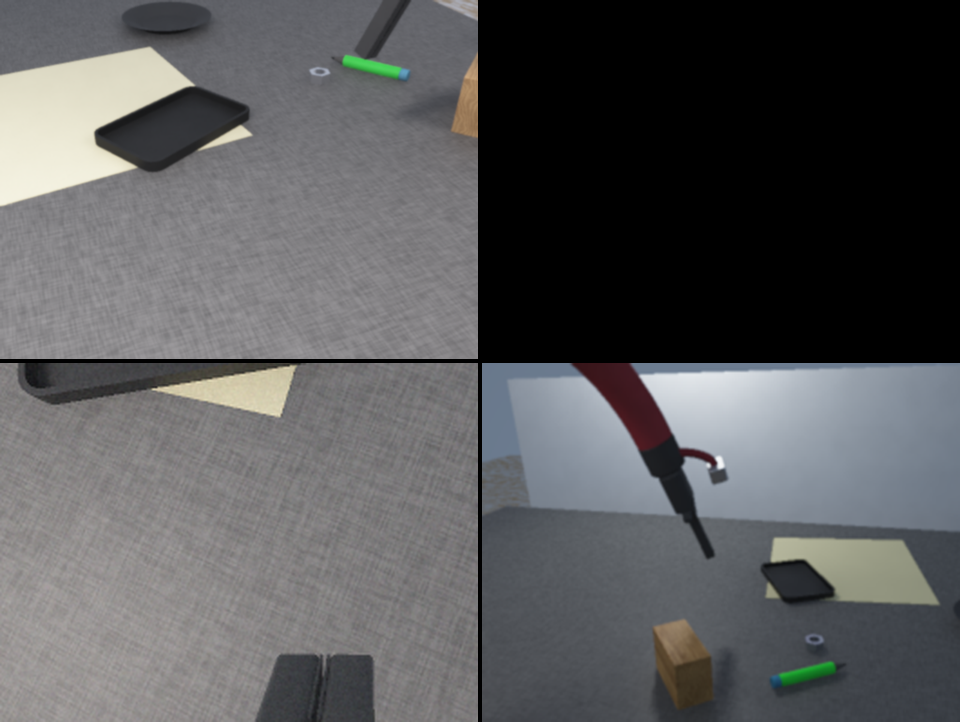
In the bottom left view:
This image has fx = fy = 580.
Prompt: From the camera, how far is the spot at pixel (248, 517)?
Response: 0.270 m

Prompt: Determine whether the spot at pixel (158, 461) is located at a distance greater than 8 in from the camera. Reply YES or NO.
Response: YES

